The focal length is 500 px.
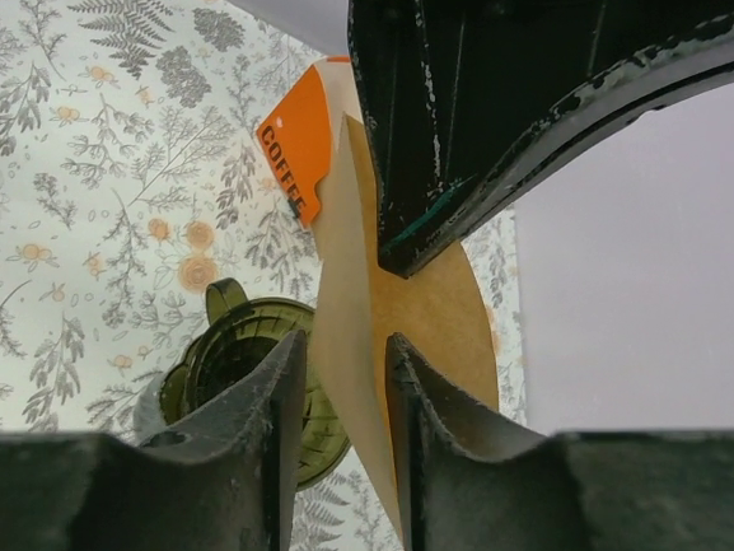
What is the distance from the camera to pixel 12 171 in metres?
0.409

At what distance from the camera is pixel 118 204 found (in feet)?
1.485

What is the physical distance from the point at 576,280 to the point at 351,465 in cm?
39.6

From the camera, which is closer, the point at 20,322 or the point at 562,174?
the point at 20,322

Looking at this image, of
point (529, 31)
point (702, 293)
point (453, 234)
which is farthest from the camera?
point (702, 293)

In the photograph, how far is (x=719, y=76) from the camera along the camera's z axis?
98 mm

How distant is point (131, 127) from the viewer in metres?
0.480

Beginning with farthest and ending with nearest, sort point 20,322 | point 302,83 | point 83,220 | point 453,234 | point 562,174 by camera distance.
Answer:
point 562,174 → point 302,83 → point 83,220 → point 20,322 → point 453,234

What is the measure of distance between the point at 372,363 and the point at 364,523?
415mm

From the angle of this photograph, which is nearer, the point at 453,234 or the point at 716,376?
the point at 453,234

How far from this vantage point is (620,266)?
639 millimetres

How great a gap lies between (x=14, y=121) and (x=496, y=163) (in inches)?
18.33

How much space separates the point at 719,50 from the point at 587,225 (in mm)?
665

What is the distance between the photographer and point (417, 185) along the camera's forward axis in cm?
13.9

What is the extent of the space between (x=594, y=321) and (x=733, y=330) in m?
0.154

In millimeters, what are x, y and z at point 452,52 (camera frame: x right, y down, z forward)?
(20, -51, 116)

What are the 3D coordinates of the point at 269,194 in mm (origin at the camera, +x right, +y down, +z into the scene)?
(-109, -90, 551)

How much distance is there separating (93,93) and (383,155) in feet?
1.457

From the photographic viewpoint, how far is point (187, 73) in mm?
535

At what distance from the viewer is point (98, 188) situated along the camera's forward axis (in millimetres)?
446

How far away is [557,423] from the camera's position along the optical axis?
65.3 centimetres

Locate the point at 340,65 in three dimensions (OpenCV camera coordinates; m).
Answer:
(-0.026, -0.200, 0.477)

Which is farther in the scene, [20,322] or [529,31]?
[20,322]
